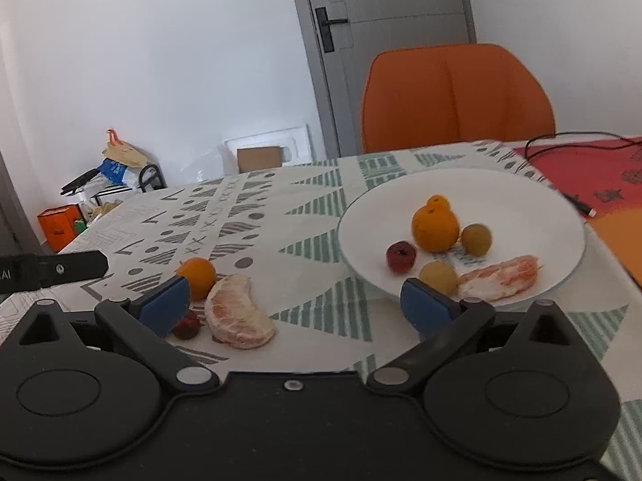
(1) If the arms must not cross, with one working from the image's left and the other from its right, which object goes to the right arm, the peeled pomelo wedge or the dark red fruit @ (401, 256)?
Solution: The peeled pomelo wedge.
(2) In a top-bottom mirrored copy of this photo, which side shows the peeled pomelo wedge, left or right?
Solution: Right.
